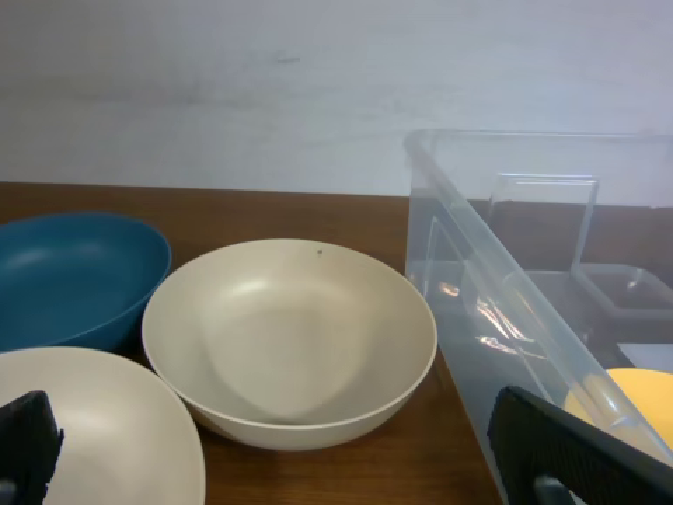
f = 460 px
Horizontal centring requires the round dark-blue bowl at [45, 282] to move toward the right.
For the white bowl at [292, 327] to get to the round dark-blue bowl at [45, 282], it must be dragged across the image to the left.
